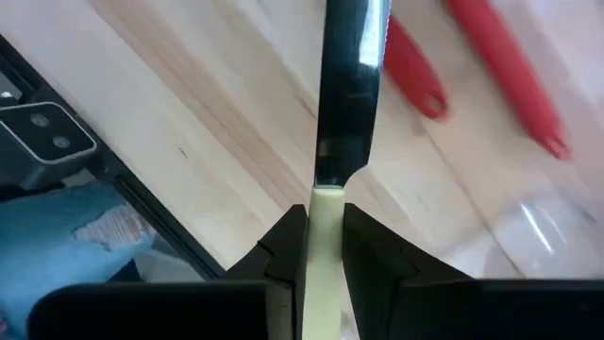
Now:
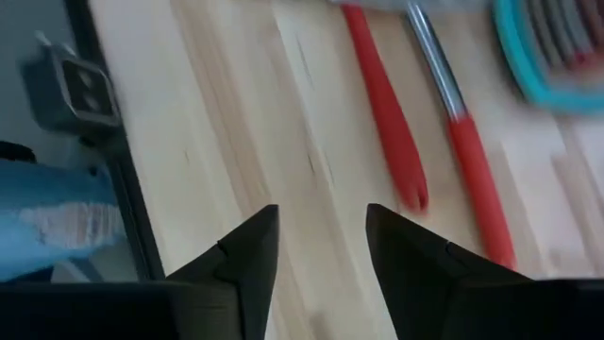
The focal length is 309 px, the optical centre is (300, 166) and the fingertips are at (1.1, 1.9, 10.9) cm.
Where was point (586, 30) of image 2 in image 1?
out of view
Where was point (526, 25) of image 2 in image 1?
out of view
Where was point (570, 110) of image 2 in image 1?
out of view
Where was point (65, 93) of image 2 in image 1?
[29, 149]
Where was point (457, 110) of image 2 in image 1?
out of view
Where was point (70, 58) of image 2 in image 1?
[10, 107]
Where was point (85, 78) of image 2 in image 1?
[40, 121]
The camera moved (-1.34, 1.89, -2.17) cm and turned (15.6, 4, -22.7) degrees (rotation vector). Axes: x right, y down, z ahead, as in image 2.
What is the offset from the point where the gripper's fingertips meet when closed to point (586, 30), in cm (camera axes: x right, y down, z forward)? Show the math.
In image 1: out of view, so can't triangulate
Estimated depth ≈ 17.3 cm
Right of the camera ≈ 16.2 cm
Down from the camera ≈ -7.7 cm
From the fingertips = (right, down, depth) - fingertips = (16.2, -7.7, 17.3) - (1.1, 1.9, 10.9) = (15.1, -9.6, 6.4) cm
Between the fingers? no
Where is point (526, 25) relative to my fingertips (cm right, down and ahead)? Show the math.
In image 1: out of view, so can't triangulate
Estimated depth ≈ 20.4 cm
Right of the camera ≈ 15.2 cm
Down from the camera ≈ -9.4 cm
From the fingertips = (right, down, depth) - fingertips = (15.2, -9.4, 20.4) - (1.1, 1.9, 10.9) = (14.1, -11.3, 9.5) cm
Between the fingers? no
